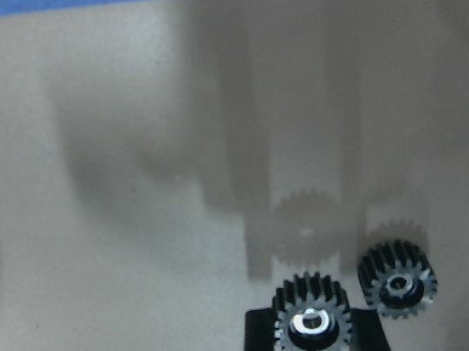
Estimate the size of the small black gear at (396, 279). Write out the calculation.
Actual size ≈ 2.2 cm
Edge pixels: (384, 244), (410, 315)
Size in pixels = sqrt((410 - 384)^2 + (315 - 244)^2) = 76 px
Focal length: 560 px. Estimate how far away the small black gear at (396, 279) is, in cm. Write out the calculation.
Depth = focal length * actual size / size in pixels = 560 * 2.2 / 76 = 16.2 cm
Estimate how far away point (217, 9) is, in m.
0.138
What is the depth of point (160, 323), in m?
0.176
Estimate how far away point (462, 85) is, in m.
0.149
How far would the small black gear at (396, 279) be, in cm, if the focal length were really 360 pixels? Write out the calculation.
Depth = focal length * actual size / size in pixels = 360 * 2.2 / 76 = 10.4 cm
